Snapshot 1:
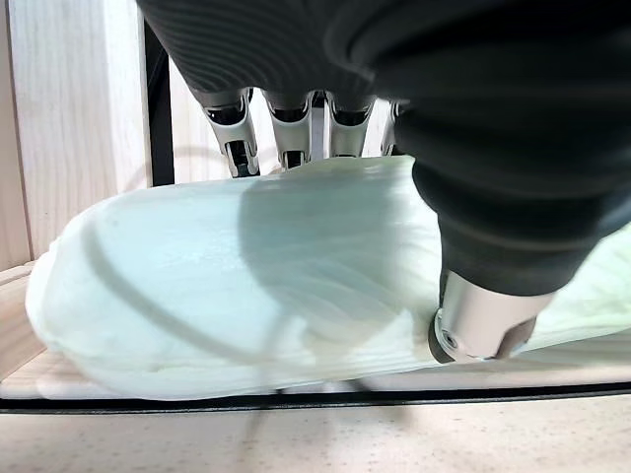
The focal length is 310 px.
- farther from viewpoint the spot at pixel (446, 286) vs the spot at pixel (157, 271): The spot at pixel (157, 271).
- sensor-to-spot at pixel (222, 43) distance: 6.5 cm.
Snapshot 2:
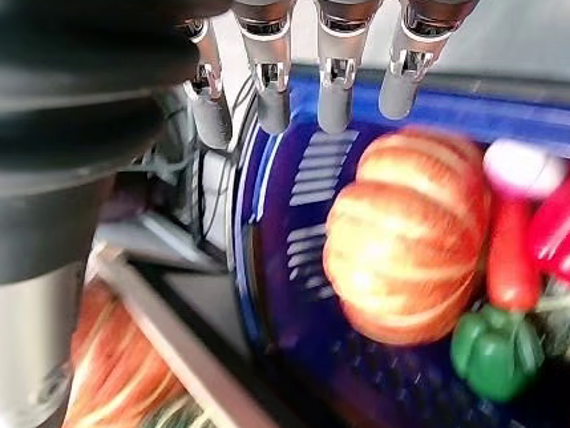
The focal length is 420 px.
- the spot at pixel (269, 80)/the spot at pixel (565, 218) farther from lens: The spot at pixel (565, 218).
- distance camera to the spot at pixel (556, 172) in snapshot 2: 34.0 cm.
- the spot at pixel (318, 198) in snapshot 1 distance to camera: 10.7 cm.
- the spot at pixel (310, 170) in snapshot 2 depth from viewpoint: 40.8 cm.
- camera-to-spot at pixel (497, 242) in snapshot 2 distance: 37.1 cm.
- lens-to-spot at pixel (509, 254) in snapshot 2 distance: 36.2 cm.
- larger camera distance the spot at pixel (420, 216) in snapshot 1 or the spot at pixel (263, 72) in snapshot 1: The spot at pixel (420, 216) in snapshot 1.
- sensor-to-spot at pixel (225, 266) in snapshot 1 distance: 10.8 cm.
